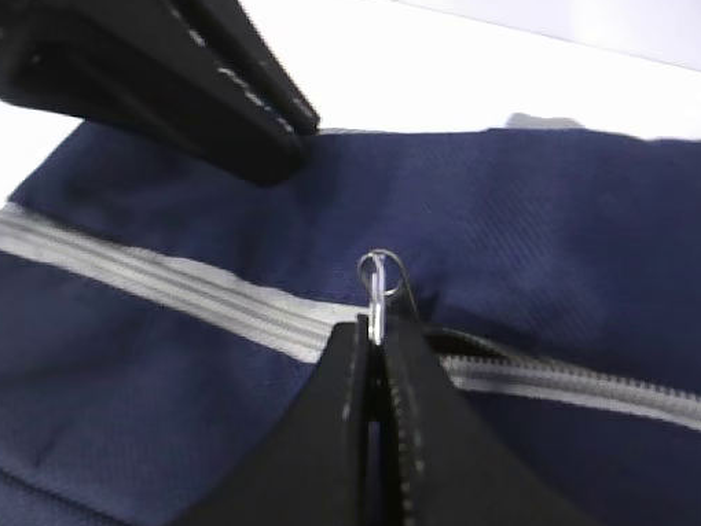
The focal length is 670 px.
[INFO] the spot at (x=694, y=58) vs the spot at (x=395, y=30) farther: the spot at (x=395, y=30)
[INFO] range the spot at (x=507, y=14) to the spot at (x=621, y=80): 4 inches
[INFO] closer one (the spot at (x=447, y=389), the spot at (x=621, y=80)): the spot at (x=447, y=389)
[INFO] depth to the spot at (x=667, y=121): 16 inches
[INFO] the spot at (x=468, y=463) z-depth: 3 inches
